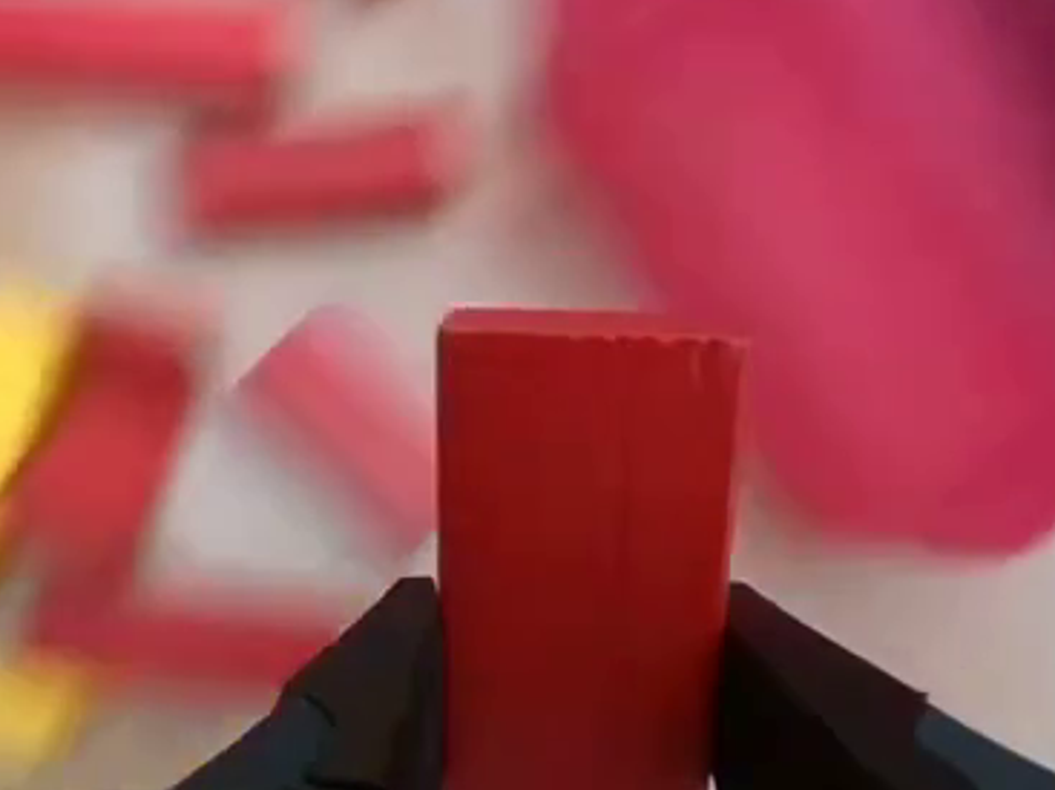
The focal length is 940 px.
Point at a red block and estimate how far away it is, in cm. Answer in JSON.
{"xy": [587, 397], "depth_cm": 8.6}
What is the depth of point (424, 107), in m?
0.267
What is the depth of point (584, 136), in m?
0.274
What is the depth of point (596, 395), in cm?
8.6
